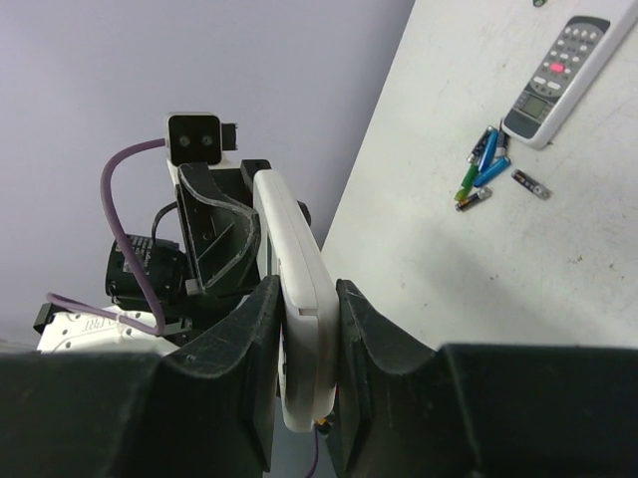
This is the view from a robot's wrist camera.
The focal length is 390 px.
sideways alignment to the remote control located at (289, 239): Left: 0.7 cm.
